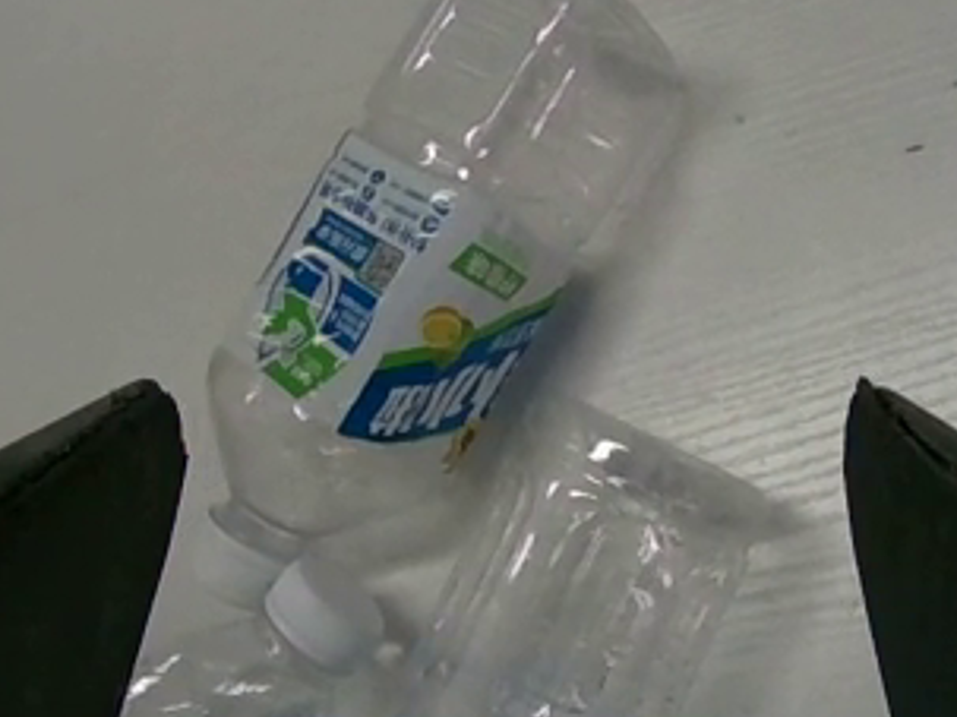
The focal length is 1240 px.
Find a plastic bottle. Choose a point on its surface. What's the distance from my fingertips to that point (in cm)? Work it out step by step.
Where the fingertips would meet: pixel (510, 415), depth ≈ 14.9 cm
Plastic bottle: pixel (522, 115), depth ≈ 32.5 cm
Forward = object depth − fingertip depth = 32.5 − 14.9 = 17.6 cm
Right of the fingertips ≈ -0.4 cm
Down from the fingertips ≈ -5.9 cm
Total distance = √(forward² + right² + down²) = √(17.6² + (-0.4)² + (-5.9)²) = 18.6 cm
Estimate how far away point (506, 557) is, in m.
0.348
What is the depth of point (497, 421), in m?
0.362
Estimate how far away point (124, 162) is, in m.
0.457
